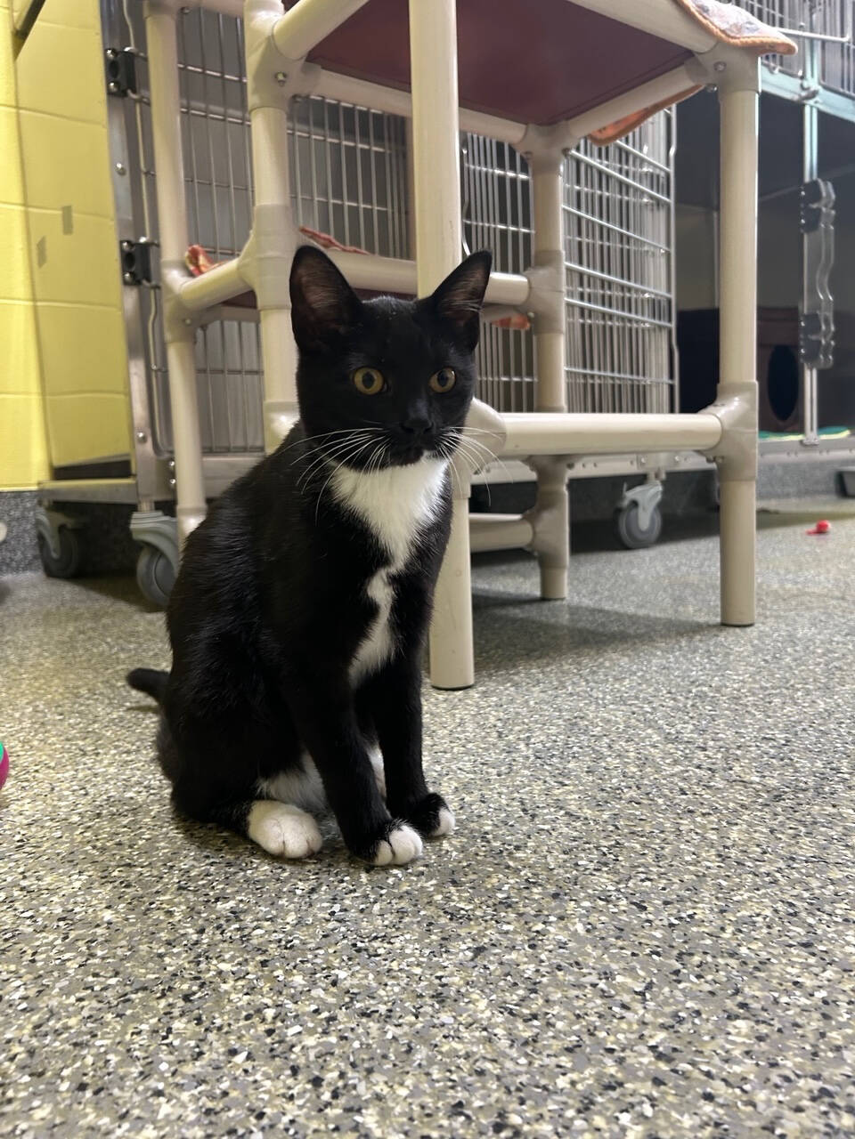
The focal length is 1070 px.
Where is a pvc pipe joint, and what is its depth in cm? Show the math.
Pixel: (736, 431)
Opposite edges: (736, 384), (736, 480)
Apparent size = 480 - 384 = 96 px
Physical size ≈ 11.1 cm
Distance from the camera = focal length * physical size / apparent size = 1070 * 11.1 / 96 = 123.7 cm
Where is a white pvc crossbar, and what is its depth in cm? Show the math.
Pixel: (606, 434)
Opposite edges: (484, 441), (720, 432)
Apparent size = sqrt((720 - 484)^2 + (441 - 432)^2) = 236 px
Physical size ≈ 24.5 cm
Distance from the camera = focal length * physical size / apparent size = 1070 * 24.5 / 236 = 111.1 cm
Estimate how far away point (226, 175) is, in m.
1.472
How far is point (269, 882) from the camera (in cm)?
71.4
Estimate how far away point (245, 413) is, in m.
1.574
